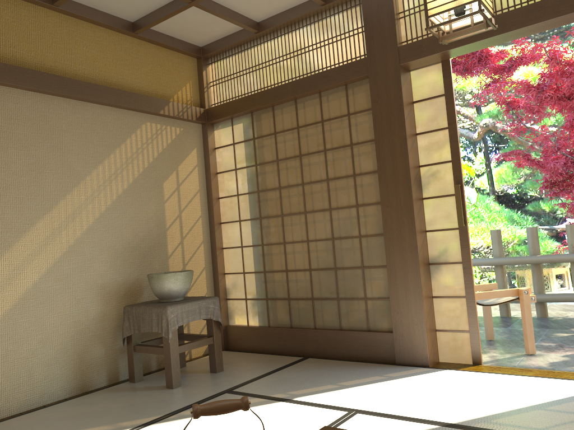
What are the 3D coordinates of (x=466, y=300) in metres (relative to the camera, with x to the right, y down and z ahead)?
(1.30, 0.62, 3.60)

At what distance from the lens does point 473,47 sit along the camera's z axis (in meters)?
3.46

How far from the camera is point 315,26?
425 centimetres

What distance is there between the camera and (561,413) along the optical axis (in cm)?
250

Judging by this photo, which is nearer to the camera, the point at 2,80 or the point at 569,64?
the point at 2,80

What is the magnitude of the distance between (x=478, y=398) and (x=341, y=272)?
154 cm

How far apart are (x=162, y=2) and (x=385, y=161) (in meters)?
2.20

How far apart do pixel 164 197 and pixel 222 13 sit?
1663 millimetres

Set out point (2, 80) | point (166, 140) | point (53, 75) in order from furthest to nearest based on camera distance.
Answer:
point (166, 140) > point (53, 75) > point (2, 80)

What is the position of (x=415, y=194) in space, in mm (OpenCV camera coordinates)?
(955, -152, 3689)

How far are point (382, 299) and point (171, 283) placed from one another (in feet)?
5.35

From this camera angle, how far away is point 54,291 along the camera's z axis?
3.59m

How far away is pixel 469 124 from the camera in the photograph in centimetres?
926

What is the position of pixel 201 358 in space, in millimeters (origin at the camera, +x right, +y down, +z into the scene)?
(-769, 1294, 4473)

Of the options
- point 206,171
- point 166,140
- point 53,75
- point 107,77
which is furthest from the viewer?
point 206,171

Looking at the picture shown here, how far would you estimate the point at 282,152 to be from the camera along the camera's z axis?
447 centimetres

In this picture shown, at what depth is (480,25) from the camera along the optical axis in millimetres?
2053

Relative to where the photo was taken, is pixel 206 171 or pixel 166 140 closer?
pixel 166 140

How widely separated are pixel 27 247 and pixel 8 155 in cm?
65

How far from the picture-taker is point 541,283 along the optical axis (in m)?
5.66

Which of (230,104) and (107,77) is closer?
(107,77)

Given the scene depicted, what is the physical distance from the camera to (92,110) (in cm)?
399

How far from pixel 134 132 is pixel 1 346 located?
6.44 feet
